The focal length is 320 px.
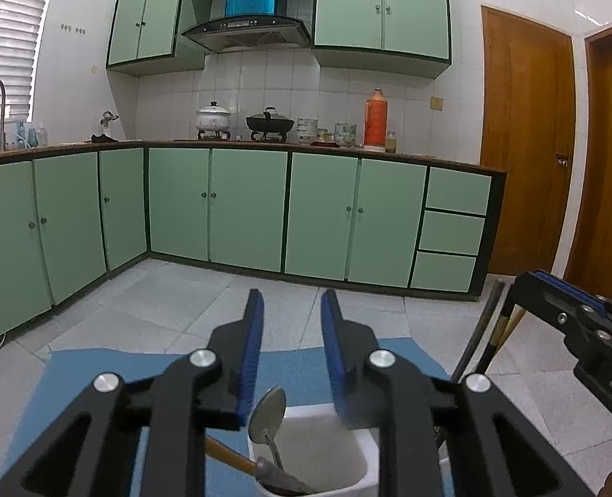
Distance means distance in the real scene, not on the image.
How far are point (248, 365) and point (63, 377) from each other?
410 millimetres

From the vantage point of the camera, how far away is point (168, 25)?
1568 millimetres

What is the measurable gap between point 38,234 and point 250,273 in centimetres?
122.9

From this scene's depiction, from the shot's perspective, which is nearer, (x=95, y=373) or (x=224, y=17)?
(x=95, y=373)

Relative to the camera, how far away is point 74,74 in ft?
4.771

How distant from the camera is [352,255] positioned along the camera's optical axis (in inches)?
69.01

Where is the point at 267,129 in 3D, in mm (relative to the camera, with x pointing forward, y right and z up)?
(1821, -231, 719)

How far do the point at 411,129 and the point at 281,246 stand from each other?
3.889ft

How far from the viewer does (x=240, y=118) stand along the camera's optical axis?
7.024 feet

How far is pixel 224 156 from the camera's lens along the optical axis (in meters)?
1.699

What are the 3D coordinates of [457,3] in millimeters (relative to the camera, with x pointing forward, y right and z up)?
(1597, 1143, 1739)

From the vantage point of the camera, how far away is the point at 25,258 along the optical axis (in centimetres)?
96.0

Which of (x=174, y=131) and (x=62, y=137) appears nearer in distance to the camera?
(x=62, y=137)

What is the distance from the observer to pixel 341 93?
1.982m

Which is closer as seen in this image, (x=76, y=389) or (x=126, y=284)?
(x=76, y=389)

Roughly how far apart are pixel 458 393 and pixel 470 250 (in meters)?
1.785

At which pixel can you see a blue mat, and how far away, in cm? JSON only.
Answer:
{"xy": [67, 380], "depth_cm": 31.1}

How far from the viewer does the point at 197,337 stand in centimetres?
126.5
